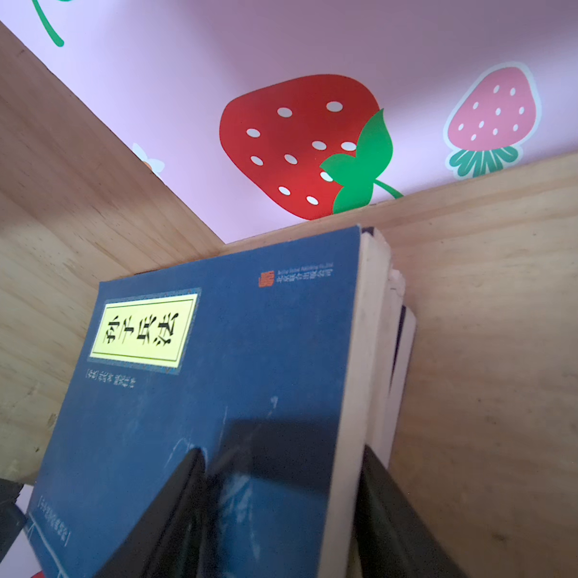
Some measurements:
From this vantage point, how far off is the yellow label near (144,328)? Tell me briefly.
The depth is 6.3 inches.
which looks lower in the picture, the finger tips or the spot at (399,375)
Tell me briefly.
The finger tips are lower in the picture.
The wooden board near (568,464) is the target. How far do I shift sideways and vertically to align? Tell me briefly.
It needs 3.0 inches right and 0.4 inches up.
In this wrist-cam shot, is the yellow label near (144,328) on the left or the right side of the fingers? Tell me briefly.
Left, I think.
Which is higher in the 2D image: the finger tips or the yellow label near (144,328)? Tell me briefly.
The yellow label near (144,328) is higher in the 2D image.
